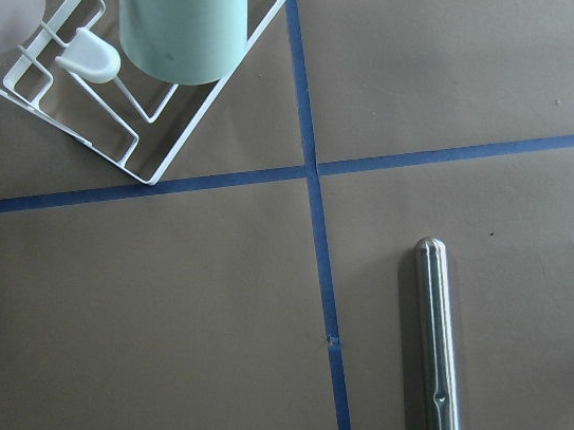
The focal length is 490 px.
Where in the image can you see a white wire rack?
(123,141)

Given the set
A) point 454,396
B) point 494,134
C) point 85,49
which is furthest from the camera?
point 494,134

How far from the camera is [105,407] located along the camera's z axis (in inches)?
14.37

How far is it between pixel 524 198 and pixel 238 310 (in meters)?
0.243

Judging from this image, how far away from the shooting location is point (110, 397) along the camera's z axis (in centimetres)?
36.6

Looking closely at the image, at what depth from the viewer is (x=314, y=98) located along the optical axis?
0.386 meters

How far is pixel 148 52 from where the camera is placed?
0.275m

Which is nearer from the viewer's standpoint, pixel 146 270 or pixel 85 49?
pixel 85 49

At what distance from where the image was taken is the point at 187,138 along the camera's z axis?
1.248ft

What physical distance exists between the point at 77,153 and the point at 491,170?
0.320 meters

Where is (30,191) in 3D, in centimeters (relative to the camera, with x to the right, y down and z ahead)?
(-19.2, -1.7, 37.4)

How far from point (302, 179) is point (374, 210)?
61 mm

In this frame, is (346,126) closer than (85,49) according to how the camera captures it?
No

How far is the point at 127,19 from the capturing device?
10.60 inches

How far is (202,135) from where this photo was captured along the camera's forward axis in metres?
0.381

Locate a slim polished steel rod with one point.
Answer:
[434,357]

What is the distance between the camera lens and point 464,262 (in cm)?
38.2

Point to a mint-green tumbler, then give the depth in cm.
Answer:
[184,21], 25.6 cm

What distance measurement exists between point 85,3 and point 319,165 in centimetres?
21.7

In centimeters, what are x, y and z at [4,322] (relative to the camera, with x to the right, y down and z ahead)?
(-20.8, 8.0, 36.6)
